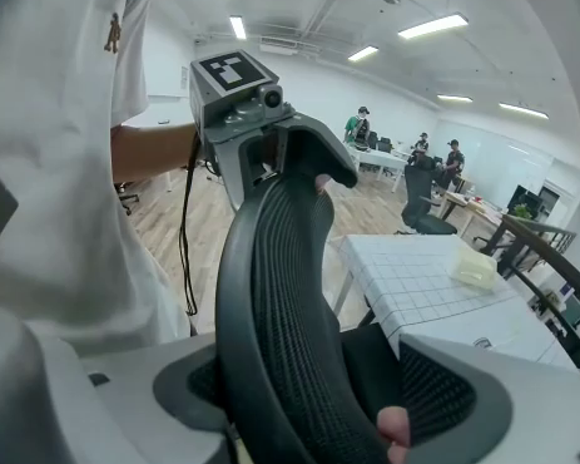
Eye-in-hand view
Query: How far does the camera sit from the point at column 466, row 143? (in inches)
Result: roughly 146.1 inches
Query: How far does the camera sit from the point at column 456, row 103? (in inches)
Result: roughly 146.7 inches
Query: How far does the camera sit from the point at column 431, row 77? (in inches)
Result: roughly 150.0 inches
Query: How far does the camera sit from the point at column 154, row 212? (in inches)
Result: roughly 87.3 inches
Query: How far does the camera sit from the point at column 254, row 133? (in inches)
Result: roughly 6.9 inches
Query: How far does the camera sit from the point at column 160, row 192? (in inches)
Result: roughly 106.4 inches
